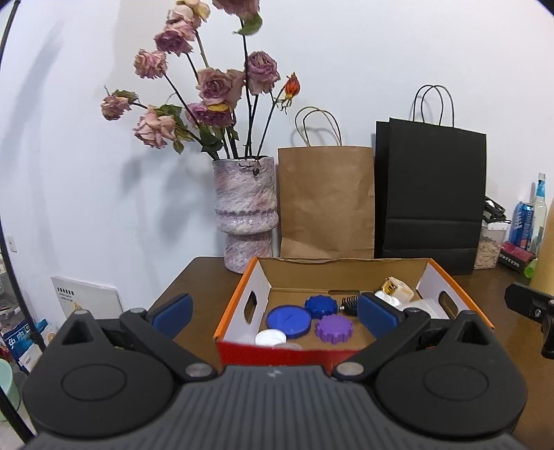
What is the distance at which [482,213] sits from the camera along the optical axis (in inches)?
17.35

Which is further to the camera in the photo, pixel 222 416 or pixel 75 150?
pixel 75 150

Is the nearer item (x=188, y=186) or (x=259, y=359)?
(x=259, y=359)

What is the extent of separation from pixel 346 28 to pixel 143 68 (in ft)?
1.527

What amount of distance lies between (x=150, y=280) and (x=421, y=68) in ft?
3.151

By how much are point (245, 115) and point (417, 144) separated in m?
0.382

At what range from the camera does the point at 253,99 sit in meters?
0.545

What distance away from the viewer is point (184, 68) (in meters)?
0.526

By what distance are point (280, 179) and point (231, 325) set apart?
1.163 feet

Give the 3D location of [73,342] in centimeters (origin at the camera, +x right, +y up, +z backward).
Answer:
(-7.3, -4.0, -6.6)

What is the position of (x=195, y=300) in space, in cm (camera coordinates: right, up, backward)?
(-14.7, -12.7, -44.6)

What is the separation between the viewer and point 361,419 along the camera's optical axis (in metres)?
0.041

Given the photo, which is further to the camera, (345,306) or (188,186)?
(188,186)

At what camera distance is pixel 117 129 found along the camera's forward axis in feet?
1.940

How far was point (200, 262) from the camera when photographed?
0.610 meters

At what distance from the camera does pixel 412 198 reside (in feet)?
1.515

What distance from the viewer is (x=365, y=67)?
1.598 ft
